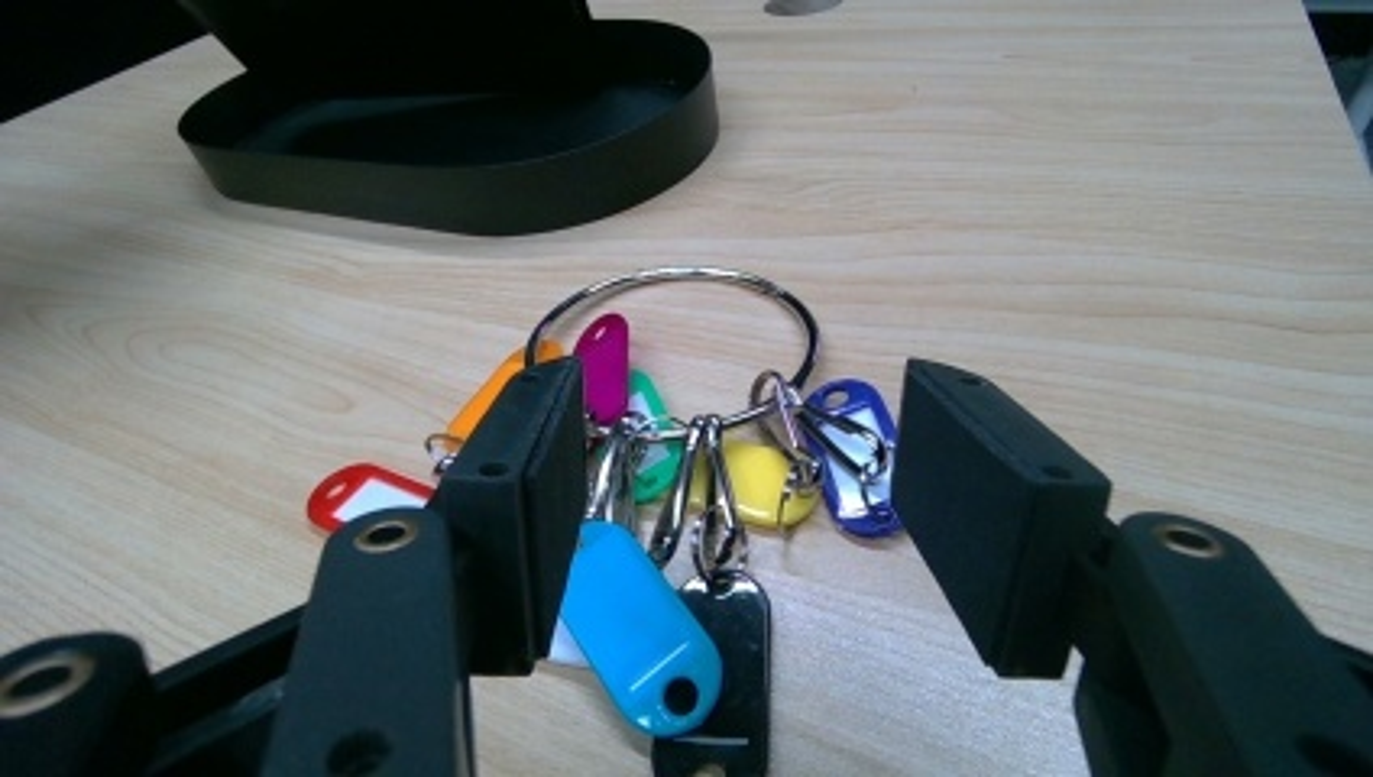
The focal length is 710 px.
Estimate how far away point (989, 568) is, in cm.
7.9
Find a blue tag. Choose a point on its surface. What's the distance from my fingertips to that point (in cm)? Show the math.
Where the fingertips would meet: at (741, 429), depth ~ 11.2 cm
Blue tag: at (642, 639), depth ~ 13.7 cm
Ahead = object depth - fingertip depth = 13.7 - 11.2 = 2.5 cm
Right of the fingertips ~ -1.7 cm
Down from the fingertips ~ 4.2 cm
Total distance = sqrt(ahead**2 + right**2 + down**2) = sqrt(2.5**2 + (-1.7)**2 + 4.2**2) = 5.2 cm
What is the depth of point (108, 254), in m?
0.326
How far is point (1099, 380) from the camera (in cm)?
18.3
